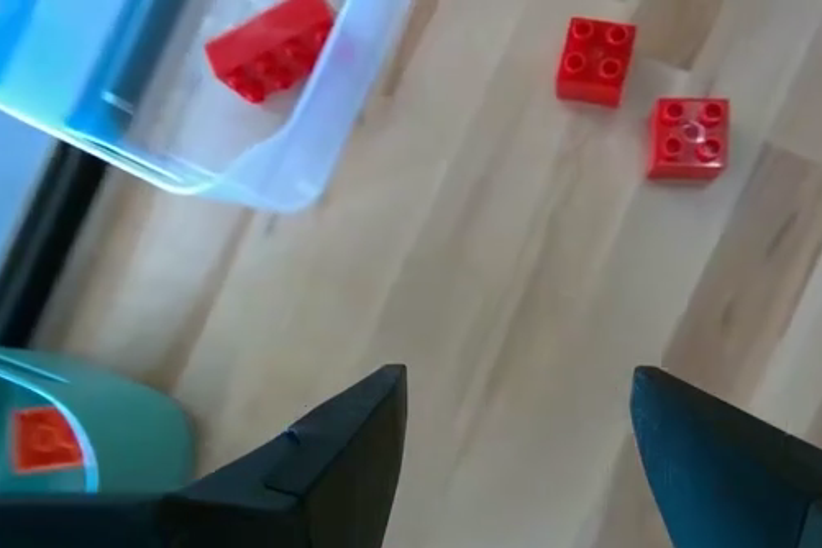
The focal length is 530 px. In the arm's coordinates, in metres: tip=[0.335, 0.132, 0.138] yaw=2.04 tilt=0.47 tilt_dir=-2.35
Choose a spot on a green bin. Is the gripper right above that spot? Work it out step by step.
Green bin: at (133, 430)
Going straight down, the gripper lands at: (553, 369)
Offset right in the picture ~ -0.181 m
Offset up in the picture ~ -0.026 m
Picture right, in the arm's axes = (cos(yaw), sin(yaw)) = (cos(2.04), sin(2.04)) = (-0.452, 0.892)
Picture up, in the arm's axes = (-sin(yaw), cos(yaw)) = (-0.892, -0.452)
Move = offset right * picture right + offset up * picture up = -0.181 * (-0.452, 0.892) + (-0.026) * (-0.892, -0.452) = (0.105, -0.150) m
Target = tip + move = (0.335, 0.132) + (0.105, -0.150) = (0.440, -0.018) m
Distance to move = sqrt(0.105**2 + (-0.150)**2) = 0.183 m
Lined up (within 0.02 m)? 0.183 >= 0.02, so no
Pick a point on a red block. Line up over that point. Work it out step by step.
Red block: at (269, 46)
Going straight down, the gripper lands at: (553, 369)
Offset right in the picture ~ -0.132 m
Offset up in the picture ~ 0.155 m
Picture right, in the arm's axes = (cos(yaw), sin(yaw)) = (cos(2.04), sin(2.04)) = (-0.452, 0.892)
Picture up, in the arm's axes = (-sin(yaw), cos(yaw)) = (-0.892, -0.452)
Move = offset right * picture right + offset up * picture up = -0.132 * (-0.452, 0.892) + 0.155 * (-0.892, -0.452) = (-0.079, -0.188) m
Target = tip + move = (0.335, 0.132) + (-0.079, -0.188) = (0.256, -0.056) m
Distance to move = sqrt((-0.079)**2 + (-0.188)**2) = 0.204 m
Lined up already (within 0.02 m)? 0.204 >= 0.02, so no
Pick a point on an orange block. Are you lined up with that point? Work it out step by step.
Orange block: at (48, 440)
Going straight down, the gripper lands at: (553, 369)
Offset right in the picture ~ -0.244 m
Offset up in the picture ~ -0.035 m
Picture right, in the arm's axes = (cos(yaw), sin(yaw)) = (cos(2.04), sin(2.04)) = (-0.452, 0.892)
Picture up, in the arm's axes = (-sin(yaw), cos(yaw)) = (-0.892, -0.452)
Move = offset right * picture right + offset up * picture up = -0.244 * (-0.452, 0.892) + (-0.035) * (-0.892, -0.452) = (0.142, -0.202) m
Target = tip + move = (0.335, 0.132) + (0.142, -0.202) = (0.477, -0.070) m
Distance to move = sqrt(0.142**2 + (-0.202)**2) = 0.247 m
Lined up (within 0.02 m)? 0.247 >= 0.02, so no
